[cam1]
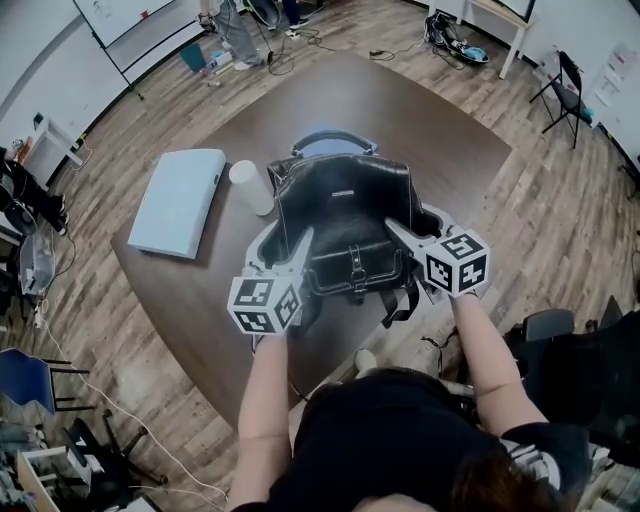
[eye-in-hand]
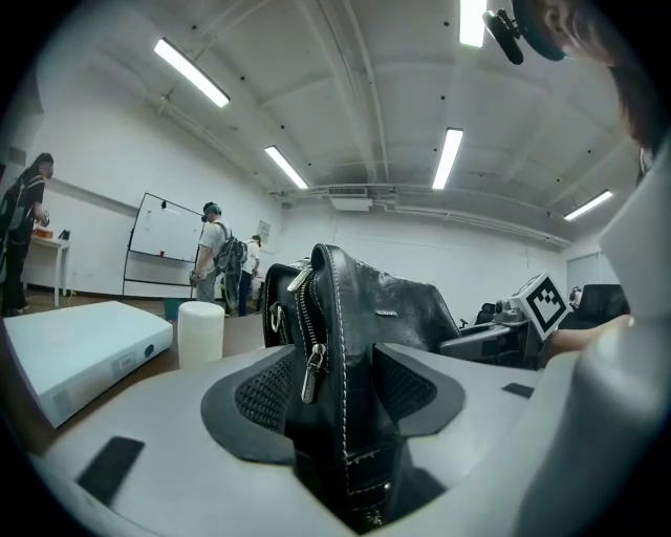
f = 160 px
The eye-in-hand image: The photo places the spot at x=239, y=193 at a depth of 3.15 m.
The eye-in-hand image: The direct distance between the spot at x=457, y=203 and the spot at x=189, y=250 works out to 5.78 m.
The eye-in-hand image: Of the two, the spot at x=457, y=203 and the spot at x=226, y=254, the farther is the spot at x=457, y=203.
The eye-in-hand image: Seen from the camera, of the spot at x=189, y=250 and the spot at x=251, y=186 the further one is the spot at x=251, y=186.
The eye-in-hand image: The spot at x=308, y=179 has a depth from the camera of 3.60 m.
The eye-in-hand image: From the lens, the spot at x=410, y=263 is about 3.41 m away.
